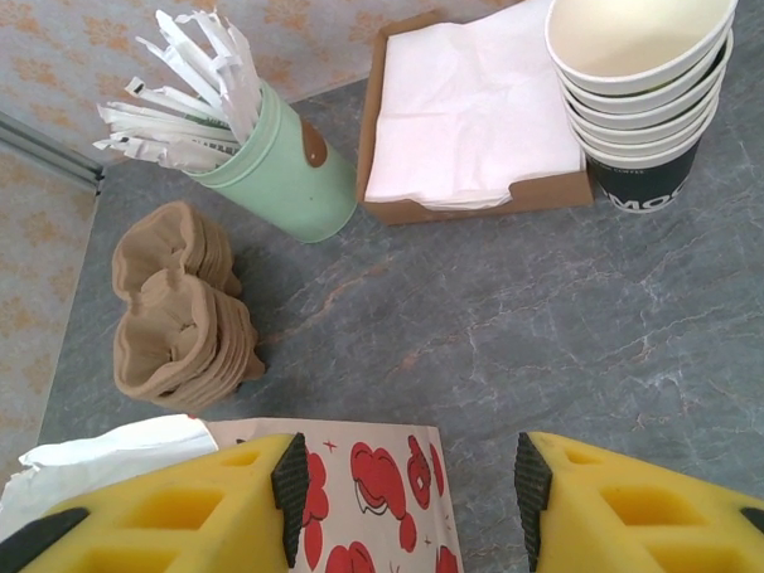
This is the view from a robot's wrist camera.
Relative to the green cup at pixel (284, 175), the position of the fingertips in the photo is lower.
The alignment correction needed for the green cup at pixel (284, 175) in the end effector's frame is 0.113 metres to the left and 0.046 metres down.
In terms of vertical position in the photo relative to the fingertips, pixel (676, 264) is further up.
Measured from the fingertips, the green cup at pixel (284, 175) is 0.387 metres away.
